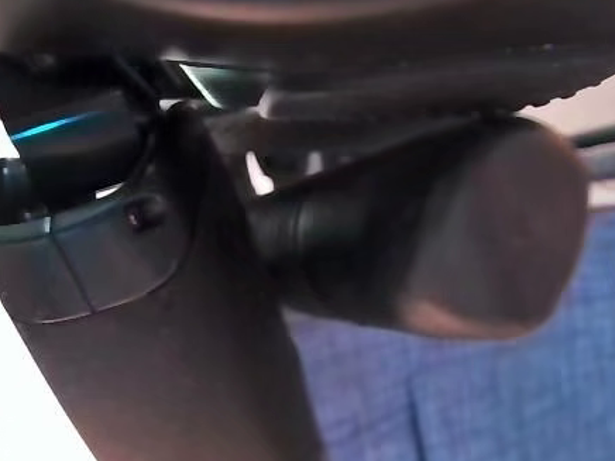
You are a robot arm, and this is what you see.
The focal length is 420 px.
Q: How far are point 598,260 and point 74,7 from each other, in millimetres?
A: approximately 420 mm
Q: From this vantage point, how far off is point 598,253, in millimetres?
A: approximately 367 mm
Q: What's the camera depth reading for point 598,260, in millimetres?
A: approximately 365 mm
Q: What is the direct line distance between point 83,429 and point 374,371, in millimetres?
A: approximately 203 mm
